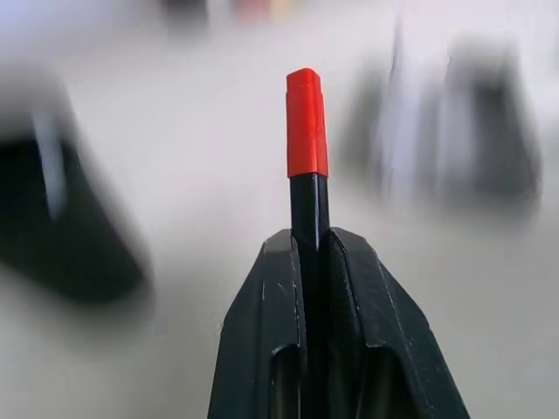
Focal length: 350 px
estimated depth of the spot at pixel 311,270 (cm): 8
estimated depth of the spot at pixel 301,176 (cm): 10
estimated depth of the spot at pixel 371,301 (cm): 6
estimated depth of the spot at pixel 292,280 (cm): 7
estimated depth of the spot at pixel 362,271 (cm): 7
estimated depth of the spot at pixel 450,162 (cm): 29
